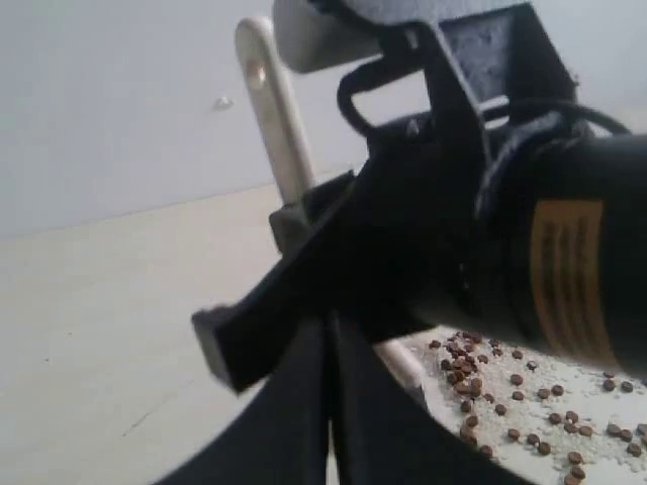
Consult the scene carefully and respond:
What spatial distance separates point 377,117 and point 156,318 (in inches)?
16.86

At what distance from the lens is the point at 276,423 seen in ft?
0.241

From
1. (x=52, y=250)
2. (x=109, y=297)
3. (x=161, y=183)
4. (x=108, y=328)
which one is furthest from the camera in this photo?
(x=161, y=183)

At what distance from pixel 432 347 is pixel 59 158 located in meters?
0.464

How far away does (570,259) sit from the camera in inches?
4.48

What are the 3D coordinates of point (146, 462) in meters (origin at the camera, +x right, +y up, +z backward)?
(-0.115, -0.159, -0.329)

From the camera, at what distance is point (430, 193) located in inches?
5.54

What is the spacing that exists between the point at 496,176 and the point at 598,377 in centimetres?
31.7

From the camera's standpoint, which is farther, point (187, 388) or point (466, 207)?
point (187, 388)

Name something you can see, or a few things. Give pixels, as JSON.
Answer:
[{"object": "brush handle", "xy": [274, 120]}]

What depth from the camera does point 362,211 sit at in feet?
0.496

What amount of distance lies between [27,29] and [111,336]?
327 millimetres

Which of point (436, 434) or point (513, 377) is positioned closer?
point (436, 434)

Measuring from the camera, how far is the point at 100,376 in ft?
1.308

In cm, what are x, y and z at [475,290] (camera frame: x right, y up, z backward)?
(4.1, -1.9, -13.4)

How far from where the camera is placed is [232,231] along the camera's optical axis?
591 mm

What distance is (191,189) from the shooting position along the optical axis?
66.1 cm

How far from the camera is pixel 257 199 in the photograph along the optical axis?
2.173 ft
